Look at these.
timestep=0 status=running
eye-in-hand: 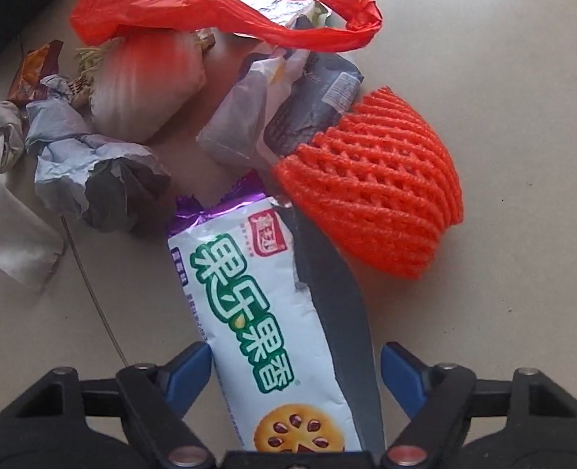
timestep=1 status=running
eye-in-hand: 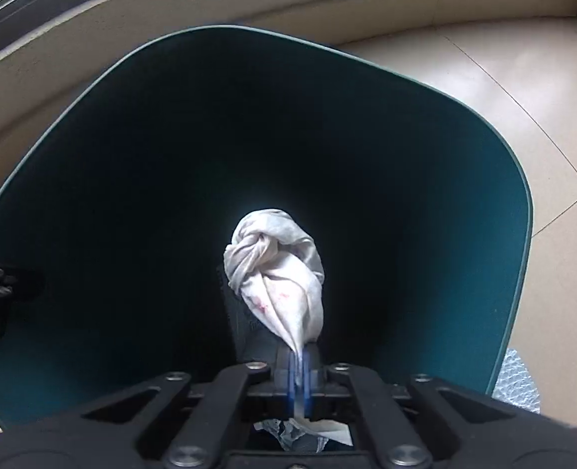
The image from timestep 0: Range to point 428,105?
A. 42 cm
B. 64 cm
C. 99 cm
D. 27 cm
D.
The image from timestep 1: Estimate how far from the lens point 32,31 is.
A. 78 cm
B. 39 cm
B.
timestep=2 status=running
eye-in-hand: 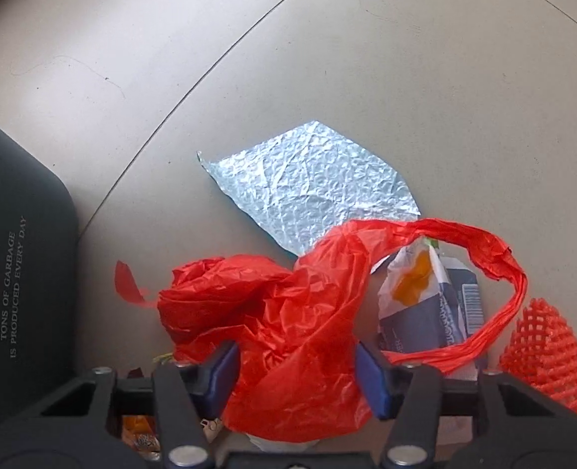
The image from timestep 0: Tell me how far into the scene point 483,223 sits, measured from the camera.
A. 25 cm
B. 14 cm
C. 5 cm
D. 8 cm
A.
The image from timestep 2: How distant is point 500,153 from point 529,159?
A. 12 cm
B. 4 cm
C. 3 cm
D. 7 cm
C.
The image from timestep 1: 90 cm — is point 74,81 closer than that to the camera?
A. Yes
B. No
A.
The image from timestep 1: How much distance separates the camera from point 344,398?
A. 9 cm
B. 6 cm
A.
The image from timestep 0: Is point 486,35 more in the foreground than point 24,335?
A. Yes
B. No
B.
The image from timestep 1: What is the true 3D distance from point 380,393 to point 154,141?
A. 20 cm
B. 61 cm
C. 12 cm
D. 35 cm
A.
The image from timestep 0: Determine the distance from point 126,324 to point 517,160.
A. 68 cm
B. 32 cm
B.
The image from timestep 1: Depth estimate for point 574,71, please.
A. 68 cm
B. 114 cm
A.
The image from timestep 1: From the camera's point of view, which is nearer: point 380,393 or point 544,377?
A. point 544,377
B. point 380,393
B.
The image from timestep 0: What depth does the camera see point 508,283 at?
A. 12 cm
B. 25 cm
B.
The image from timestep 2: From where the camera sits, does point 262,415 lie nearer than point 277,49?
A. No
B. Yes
B.
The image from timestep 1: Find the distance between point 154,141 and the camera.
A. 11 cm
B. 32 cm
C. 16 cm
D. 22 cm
D.
